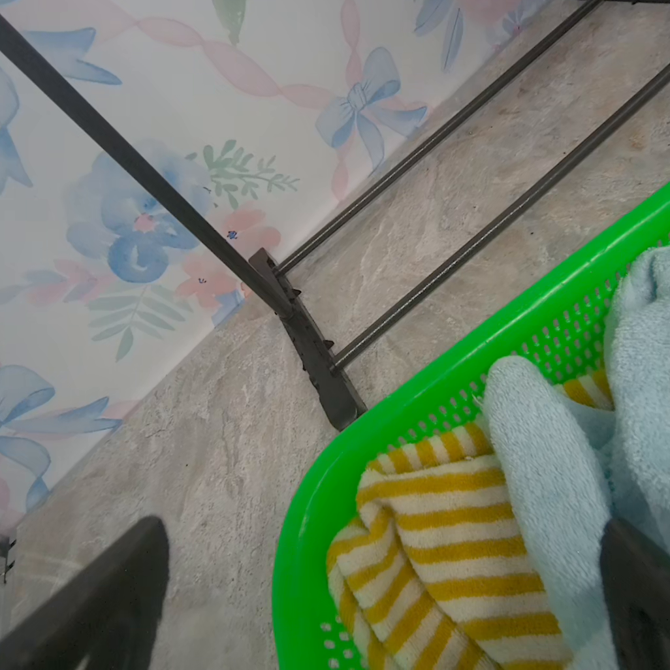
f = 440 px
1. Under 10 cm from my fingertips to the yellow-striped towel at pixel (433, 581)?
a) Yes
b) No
b
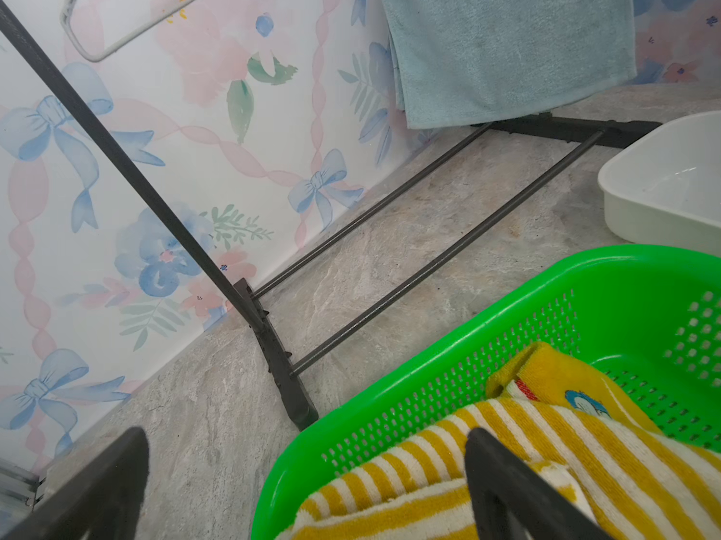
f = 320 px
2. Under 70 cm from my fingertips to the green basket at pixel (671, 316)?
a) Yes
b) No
a
